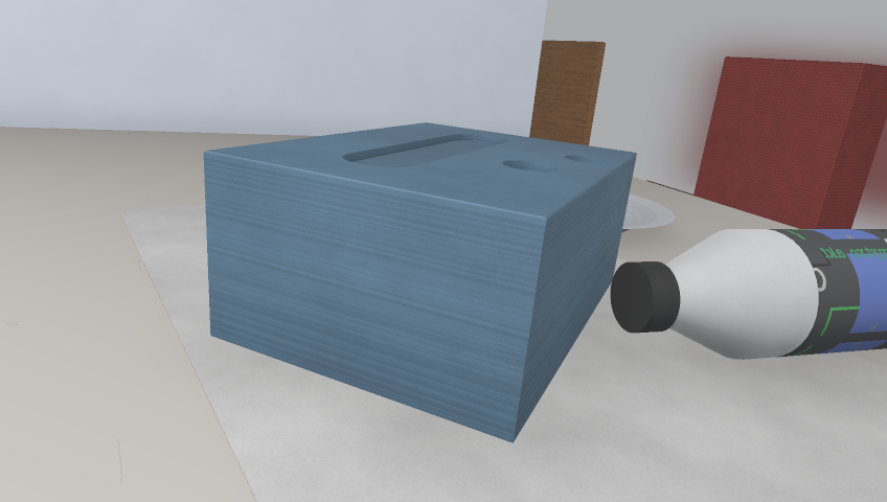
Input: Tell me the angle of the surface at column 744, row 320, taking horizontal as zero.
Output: 86 degrees
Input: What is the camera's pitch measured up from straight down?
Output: 72 degrees
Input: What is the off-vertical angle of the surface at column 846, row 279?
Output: 32 degrees
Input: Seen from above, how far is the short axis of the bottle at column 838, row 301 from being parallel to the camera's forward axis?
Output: 16 degrees
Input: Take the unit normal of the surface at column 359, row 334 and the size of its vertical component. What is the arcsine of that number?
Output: 0 degrees
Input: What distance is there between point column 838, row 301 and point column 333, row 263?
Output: 8 in
